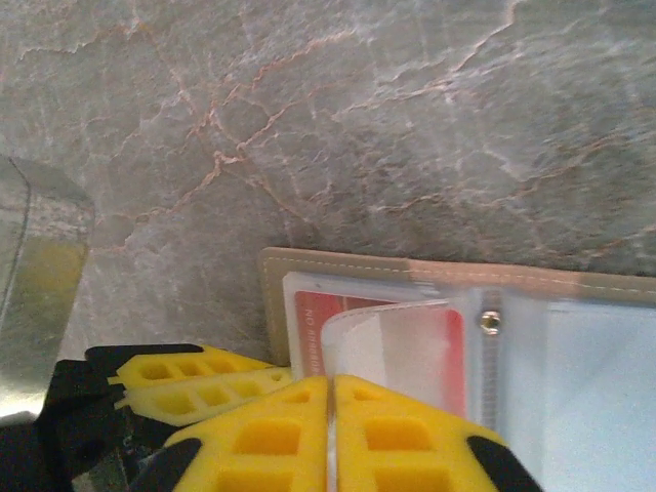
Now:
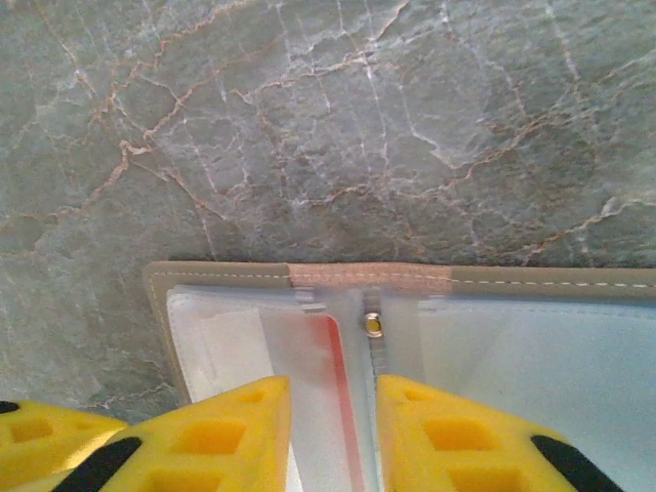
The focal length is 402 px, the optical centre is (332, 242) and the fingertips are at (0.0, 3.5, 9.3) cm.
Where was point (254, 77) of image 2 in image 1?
[343, 99]
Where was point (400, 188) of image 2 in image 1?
[471, 197]
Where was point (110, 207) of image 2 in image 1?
[199, 209]
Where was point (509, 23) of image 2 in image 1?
[577, 59]
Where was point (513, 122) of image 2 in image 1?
[577, 142]
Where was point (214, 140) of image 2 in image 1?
[302, 153]
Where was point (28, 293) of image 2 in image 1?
[113, 284]
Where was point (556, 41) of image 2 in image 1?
[618, 75]
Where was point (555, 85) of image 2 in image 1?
[616, 112]
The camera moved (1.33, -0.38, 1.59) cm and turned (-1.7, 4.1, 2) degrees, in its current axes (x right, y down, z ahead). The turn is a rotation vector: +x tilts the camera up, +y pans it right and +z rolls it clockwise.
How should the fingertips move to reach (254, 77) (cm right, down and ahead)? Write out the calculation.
Same point in image 1: (343, 99)
Lens distortion: small
Corrected for the turn = (343, 99) rotated by (1.7, -4.1, -2) degrees = (309, 85)
Parallax in x = 309 − 254 = 55 px
Pixels from centre = 309 − 332 = -23 px
Depth = (focal length × move right − pixels from centre × move ahead) ÷ parallax = (402 × 1.33 − (-23) × 1.59) ÷ 55 = (534.66 − (-36.57)) ÷ 55 = 571.23 ÷ 55 = 10.4 cm
Right of the camera = (x − centre x) × depth ÷ focal length = (254 − 332) × 10.4 ÷ 402 = -2.0 cm
Down from the camera = (y − centre y) × depth ÷ focal length = (77 − 242) × 10.4 ÷ 402 = -4.3 cm
From the fingertips = (right, down, depth) − fingertips = (-2.0, -4.3, 10.4) − (0.0, 3.5, 9.3) = (-2.0, -7.8, 1.1) cm
Would the fingertips close on that exact spot? no
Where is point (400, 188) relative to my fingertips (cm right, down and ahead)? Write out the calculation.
Same point in image 1: (471, 197)
Lens distortion: small
Corrected for the turn = (471, 197) rotated by (1.7, -4.1, -2) degrees = (438, 182)
Parallax in x = 438 − 400 = 38 px
Pixels from centre = 438 − 332 = 106 px
Depth = (focal length × move right − pixels from centre × move ahead) ÷ parallax = (402 × 1.33 − 106 × 1.59) ÷ 38 = (534.66 − 168.54) ÷ 38 = 366.12 ÷ 38 = 9.6 cm
Right of the camera = (x − centre x) × depth ÷ focal length = (400 − 332) × 9.6 ÷ 402 = 1.6 cm
Down from the camera = (y − centre y) × depth ÷ focal length = (188 − 242) × 9.6 ÷ 402 = -1.3 cm
From the fingertips = (right, down, depth) − fingertips = (1.6, -1.3, 9.6) − (0.0, 3.5, 9.3) = (1.6, -4.8, 0.3) cm
Would the fingertips close on that exact spot? no
